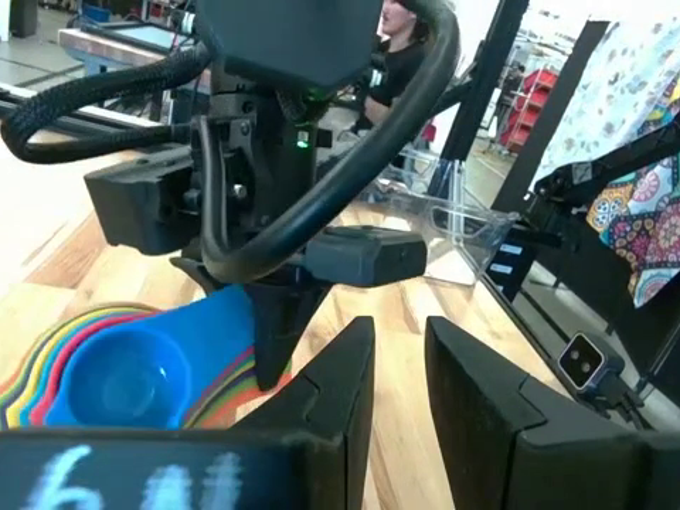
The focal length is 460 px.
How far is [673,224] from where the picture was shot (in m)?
2.278

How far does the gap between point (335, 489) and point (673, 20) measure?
337.9cm

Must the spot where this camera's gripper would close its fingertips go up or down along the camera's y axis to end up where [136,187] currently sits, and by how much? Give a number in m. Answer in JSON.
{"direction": "up", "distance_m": 0.046}

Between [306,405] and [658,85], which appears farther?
[658,85]

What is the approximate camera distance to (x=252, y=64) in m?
0.153

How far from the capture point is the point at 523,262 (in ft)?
2.887

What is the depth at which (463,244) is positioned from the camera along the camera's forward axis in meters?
0.572

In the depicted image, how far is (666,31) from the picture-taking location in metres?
2.543

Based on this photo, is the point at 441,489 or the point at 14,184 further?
the point at 14,184

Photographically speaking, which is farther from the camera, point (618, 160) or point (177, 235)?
point (618, 160)

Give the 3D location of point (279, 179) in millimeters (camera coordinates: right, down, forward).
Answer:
(-29, -36, 222)

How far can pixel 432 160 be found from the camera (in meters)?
0.756

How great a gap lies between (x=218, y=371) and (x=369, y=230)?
107 millimetres

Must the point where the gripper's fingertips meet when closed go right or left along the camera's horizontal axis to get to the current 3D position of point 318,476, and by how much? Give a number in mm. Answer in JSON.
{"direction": "left", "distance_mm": 17}

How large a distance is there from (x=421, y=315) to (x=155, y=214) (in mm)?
359

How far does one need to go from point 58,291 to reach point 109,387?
0.195 m

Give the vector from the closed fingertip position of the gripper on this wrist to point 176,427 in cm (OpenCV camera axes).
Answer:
(-8.8, 5.6, 9.7)

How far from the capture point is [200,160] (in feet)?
0.647

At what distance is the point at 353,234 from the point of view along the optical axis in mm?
194

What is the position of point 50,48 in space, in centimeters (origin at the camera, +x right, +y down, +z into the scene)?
(-321.8, -229.3, 523.7)

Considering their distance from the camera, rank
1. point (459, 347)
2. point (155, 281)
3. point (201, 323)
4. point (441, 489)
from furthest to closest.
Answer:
point (155, 281) → point (441, 489) → point (201, 323) → point (459, 347)

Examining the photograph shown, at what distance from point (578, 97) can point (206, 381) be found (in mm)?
3710

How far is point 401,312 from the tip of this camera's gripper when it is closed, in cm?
38.4

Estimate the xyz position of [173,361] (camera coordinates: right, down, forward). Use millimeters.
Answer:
(-81, 52, 226)

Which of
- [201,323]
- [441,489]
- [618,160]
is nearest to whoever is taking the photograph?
[201,323]

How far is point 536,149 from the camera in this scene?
3.505 metres

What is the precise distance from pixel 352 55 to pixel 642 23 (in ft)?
11.394
